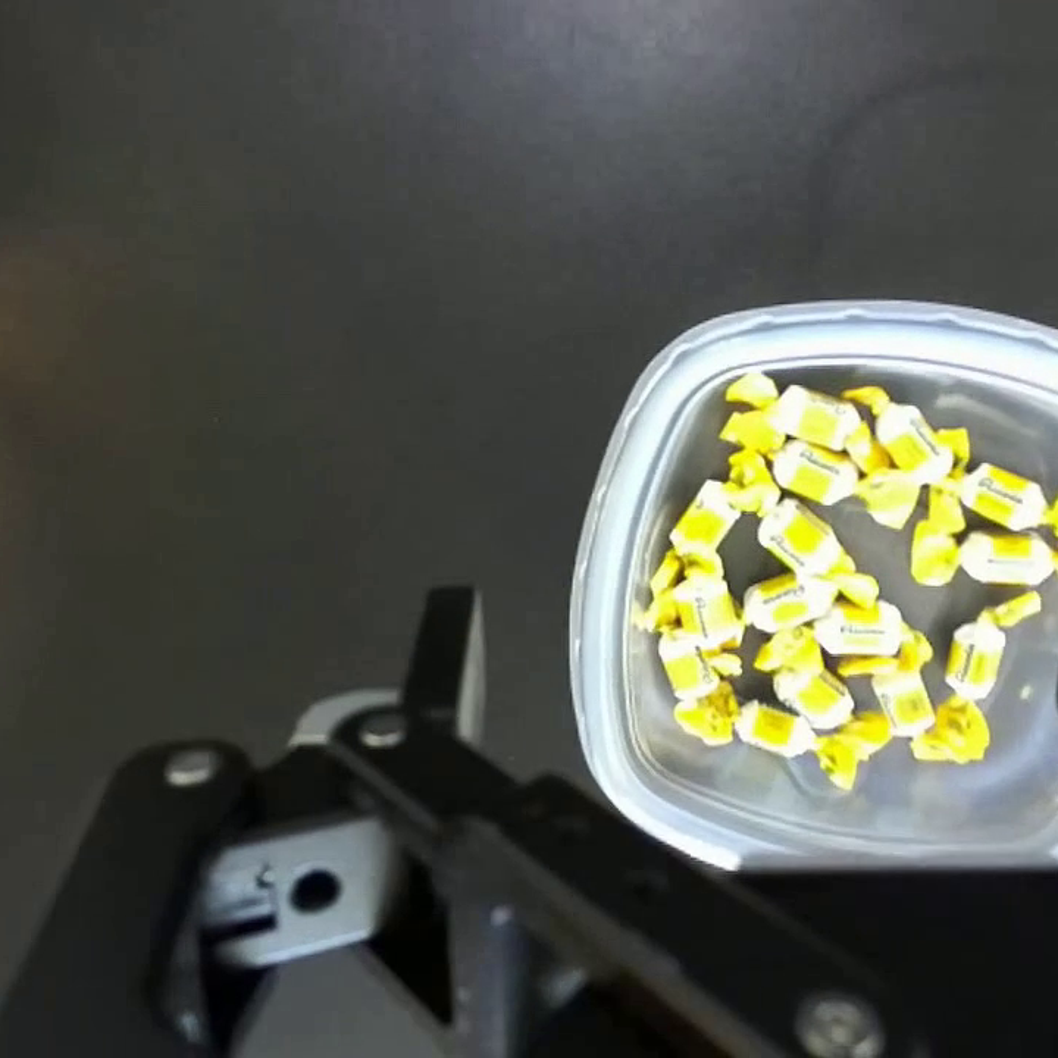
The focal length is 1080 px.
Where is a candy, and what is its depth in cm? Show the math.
Location: (817, 475)
Edges: (773, 460), (854, 486)
Size in the image = sqrt((854 - 773)**2 + (486 - 460)**2) = 85 px
Actual size ~ 2.6 cm
Depth = focal length * actual size / size in the image = 1080 * 2.6 / 85 = 33.0 cm
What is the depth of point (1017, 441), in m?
0.323
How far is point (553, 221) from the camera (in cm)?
34.1
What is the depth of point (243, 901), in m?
0.108
